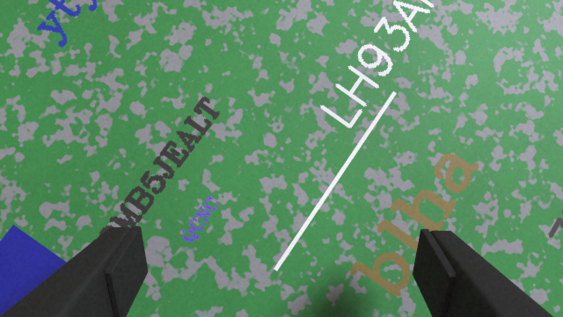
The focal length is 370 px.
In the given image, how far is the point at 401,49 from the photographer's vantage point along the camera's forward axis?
120 millimetres

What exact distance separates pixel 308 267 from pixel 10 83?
10.3 cm

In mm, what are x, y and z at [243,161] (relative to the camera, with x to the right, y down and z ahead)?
(-12, 1, 112)

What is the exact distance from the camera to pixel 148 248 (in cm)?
10.7

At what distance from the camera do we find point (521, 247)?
11.6 cm

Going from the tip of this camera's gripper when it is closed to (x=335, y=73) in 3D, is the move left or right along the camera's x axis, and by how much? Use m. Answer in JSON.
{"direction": "right", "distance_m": 0.017}

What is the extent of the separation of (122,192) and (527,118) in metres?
0.129

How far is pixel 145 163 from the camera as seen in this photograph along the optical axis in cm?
11.0

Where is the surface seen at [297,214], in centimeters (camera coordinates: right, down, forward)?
(0.5, 1.7, 11.2)

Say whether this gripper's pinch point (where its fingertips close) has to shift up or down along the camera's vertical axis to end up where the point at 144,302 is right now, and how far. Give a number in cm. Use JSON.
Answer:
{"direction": "down", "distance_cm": 1.7}

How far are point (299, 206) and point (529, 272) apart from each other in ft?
0.245

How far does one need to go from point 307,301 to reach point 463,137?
71mm

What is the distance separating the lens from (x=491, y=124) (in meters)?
0.120

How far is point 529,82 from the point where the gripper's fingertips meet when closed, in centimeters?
9.9

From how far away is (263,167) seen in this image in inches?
4.43

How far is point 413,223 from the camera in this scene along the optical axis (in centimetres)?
11.4

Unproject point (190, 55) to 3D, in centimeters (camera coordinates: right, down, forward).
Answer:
(-2.8, -3.2, 11.5)

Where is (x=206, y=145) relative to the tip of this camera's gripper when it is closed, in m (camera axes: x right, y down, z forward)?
(-0.022, -0.028, 0.016)

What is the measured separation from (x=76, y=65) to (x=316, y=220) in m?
0.086

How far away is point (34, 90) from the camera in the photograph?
0.110 metres

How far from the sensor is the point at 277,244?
0.362 ft

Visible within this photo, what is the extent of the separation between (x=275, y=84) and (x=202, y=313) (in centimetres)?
7.2
